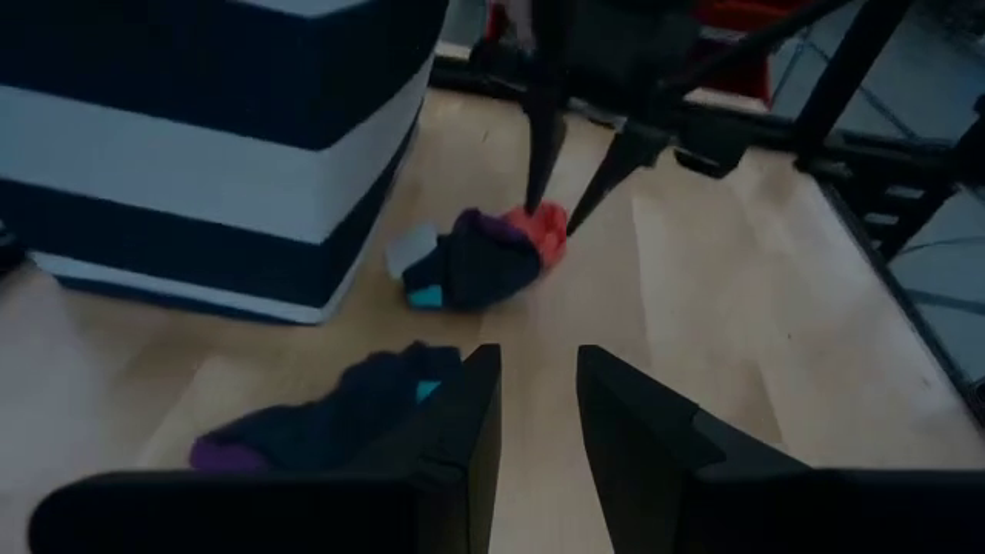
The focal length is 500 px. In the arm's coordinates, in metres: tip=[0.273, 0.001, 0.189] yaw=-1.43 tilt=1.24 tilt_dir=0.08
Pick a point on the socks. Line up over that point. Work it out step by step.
Socks: pixel (333, 416)
Where the gripper would land: below the picture
Gap right in the picture ≈ -0.078 m
Gap up in the picture ≈ 0.098 m
Picture right, in the arm's axes = (cos(yaw), sin(yaw)) = (cos(-1.43), sin(-1.43)) = (0.140, -0.990)
Picture up, in the arm's axes = (-sin(yaw), cos(yaw)) = (0.990, 0.140)
Move = gap right × picture right + gap up × picture up = -0.078 × (0.140, -0.990) + 0.098 × (0.990, 0.140) = (0.086, 0.091) m
Goal = tip + move = (0.273, 0.001) + (0.086, 0.091) = (0.359, 0.092) m
Distance to move = √(0.086² + 0.091²) = 0.125 m
Lined up before moving (within 0.02 m)? 0.125 ≥ 0.02, so no
